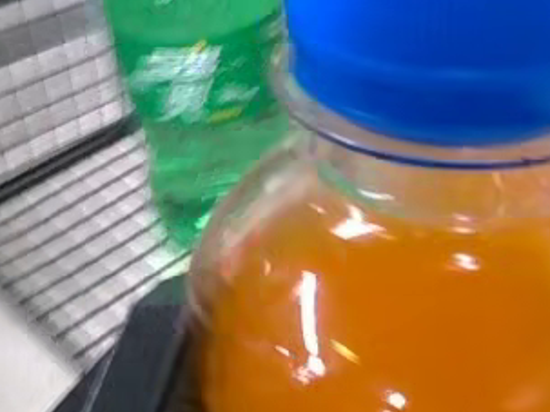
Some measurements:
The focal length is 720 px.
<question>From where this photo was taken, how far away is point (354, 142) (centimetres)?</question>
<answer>6.1 cm.</answer>
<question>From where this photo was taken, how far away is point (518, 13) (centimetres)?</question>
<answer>5.2 cm.</answer>
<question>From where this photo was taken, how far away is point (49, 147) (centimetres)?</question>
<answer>35.4 cm.</answer>
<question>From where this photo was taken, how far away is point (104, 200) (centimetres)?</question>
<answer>32.5 cm.</answer>
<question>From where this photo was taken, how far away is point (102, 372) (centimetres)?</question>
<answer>7.0 cm.</answer>
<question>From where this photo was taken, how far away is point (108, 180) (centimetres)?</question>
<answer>33.7 cm.</answer>
